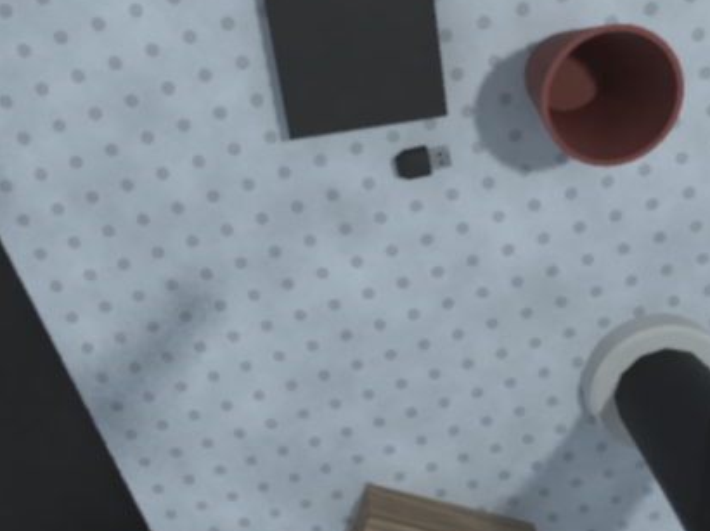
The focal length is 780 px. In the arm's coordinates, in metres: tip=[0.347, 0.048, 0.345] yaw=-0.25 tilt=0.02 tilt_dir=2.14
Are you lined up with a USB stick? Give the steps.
USB stick: at (421, 161)
Where the gripper would land: (343, 84)
Gap right in the picture ≈ 0.044 m
Gap up in the picture ≈ -0.046 m
Picture right, in the arm's axes = (cos(yaw), sin(yaw)) = (cos(-0.25), sin(-0.25)) = (0.969, -0.247)
Picture up, in the arm's axes = (-sin(yaw), cos(yaw)) = (0.247, 0.969)
Move = gap right × picture right + gap up × picture up = 0.044 × (0.969, -0.247) + (-0.046) × (0.247, 0.969) = (0.031, -0.055) m
New position = tip + move = (0.347, 0.048) + (0.031, -0.055) = (0.378, -0.007) m
Distance to move = √(0.031² + (-0.055)²) = 0.063 m
Lined up (within 0.02 m)? 0.063 ≥ 0.02, so no
